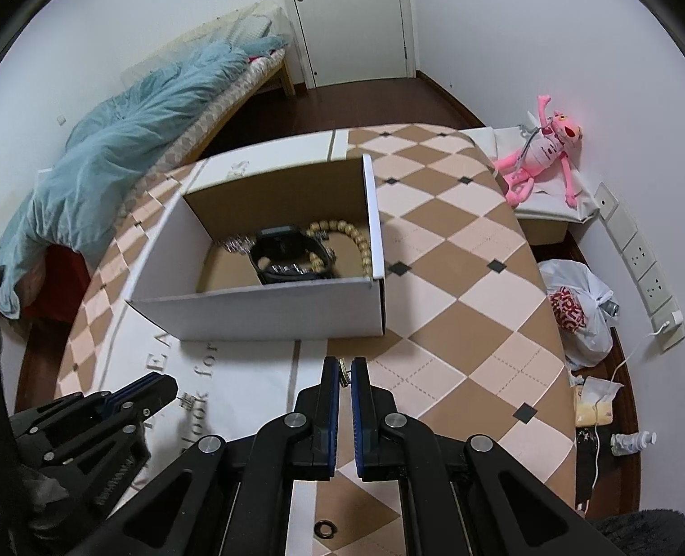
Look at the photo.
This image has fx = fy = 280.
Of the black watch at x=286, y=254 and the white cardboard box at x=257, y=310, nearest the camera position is the white cardboard box.
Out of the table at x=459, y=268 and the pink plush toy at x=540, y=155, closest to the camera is the table.
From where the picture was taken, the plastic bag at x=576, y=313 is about 416 millimetres away.
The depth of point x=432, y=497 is 42 millimetres.
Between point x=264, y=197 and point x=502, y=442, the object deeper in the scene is point x=264, y=197.
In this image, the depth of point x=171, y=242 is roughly 210 millimetres.
